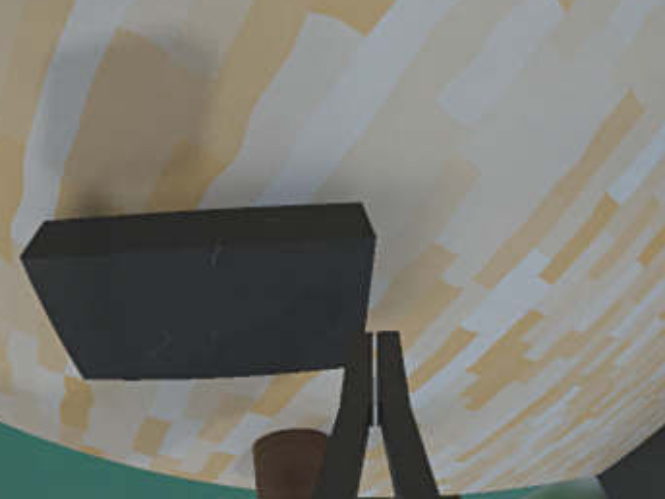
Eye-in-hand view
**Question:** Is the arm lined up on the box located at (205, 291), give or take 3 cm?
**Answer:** no

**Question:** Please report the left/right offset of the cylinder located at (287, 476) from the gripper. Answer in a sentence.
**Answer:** To line the gripper up with the cylinder located at (287, 476), it needs to move 5.6 cm left.

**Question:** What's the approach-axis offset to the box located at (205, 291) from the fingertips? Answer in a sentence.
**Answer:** Along the gripper's pointing direction, the box located at (205, 291) lies ahead of the fingertips by 2.2 cm.

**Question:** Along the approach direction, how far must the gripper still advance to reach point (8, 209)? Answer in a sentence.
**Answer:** The forward distance from the fingertips along the gripper's pointing direction to point (8, 209) is 3.0 cm.

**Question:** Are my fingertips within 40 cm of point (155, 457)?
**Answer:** yes

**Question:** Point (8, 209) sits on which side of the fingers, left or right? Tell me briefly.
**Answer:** Measured against the claw, point (8, 209) lies left.

